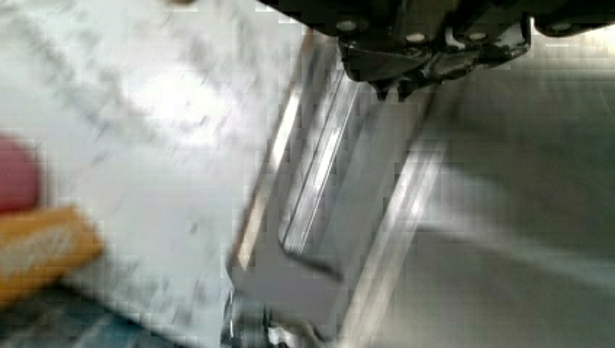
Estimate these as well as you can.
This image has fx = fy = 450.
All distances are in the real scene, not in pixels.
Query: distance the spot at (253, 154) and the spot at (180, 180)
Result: 0.070 meters
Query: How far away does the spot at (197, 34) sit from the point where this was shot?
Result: 0.403 meters
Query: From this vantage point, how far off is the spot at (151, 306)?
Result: 0.414 meters
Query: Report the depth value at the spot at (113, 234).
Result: 0.407 meters
